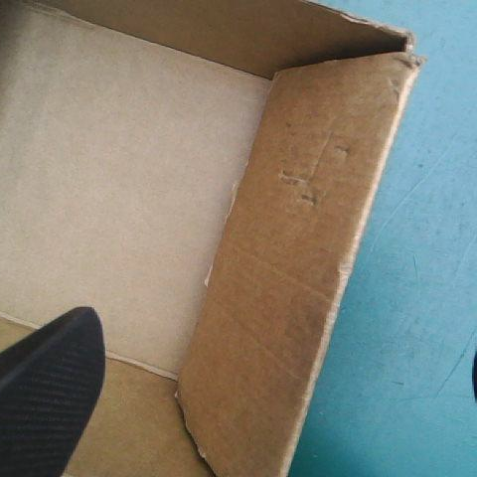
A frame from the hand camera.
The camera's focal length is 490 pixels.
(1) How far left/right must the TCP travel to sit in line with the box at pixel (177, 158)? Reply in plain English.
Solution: 6.3 centimetres to the left, roughly.
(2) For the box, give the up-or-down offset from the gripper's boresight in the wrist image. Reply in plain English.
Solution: About 0.4 centimetres up.
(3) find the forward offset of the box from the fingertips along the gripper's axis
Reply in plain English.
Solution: 17.1 centimetres or so.
